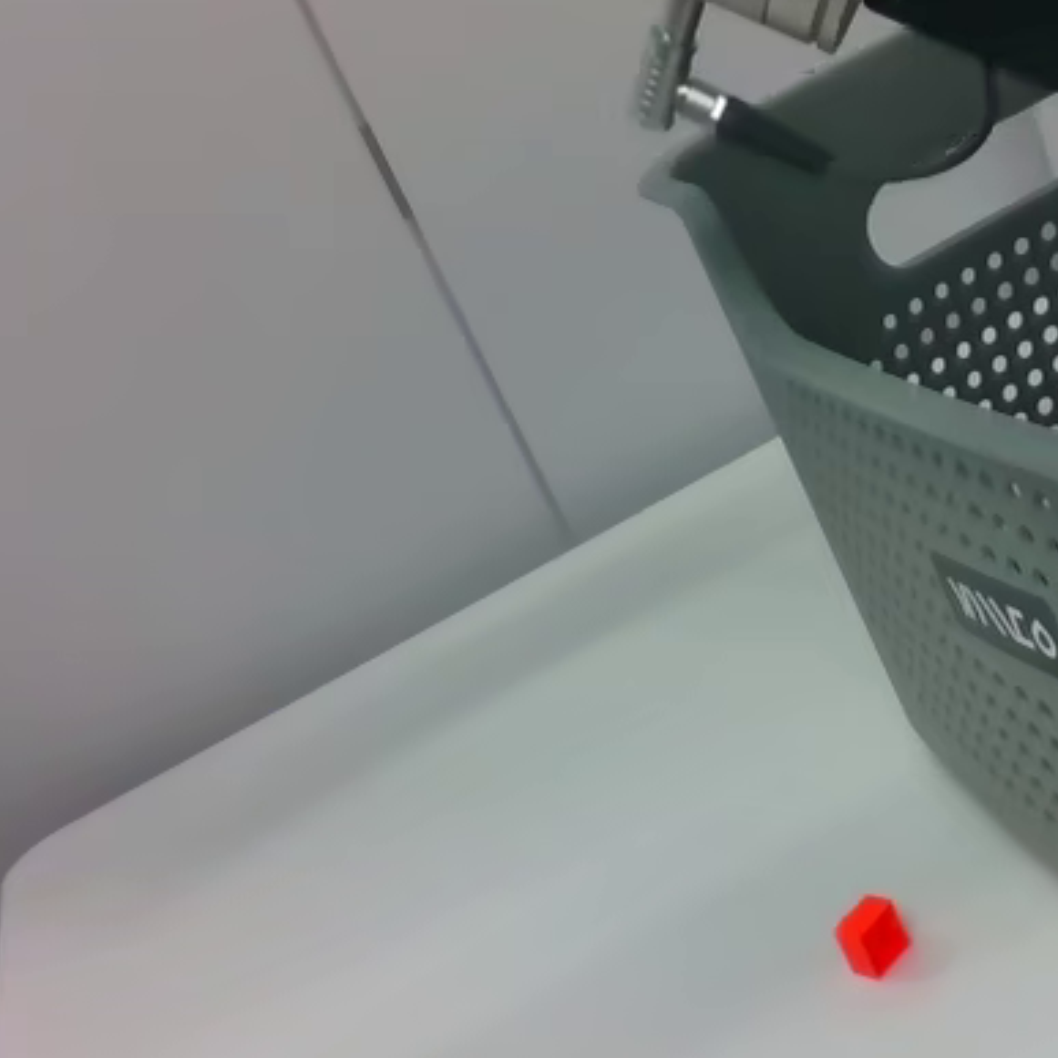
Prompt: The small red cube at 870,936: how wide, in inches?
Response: 0.7 inches

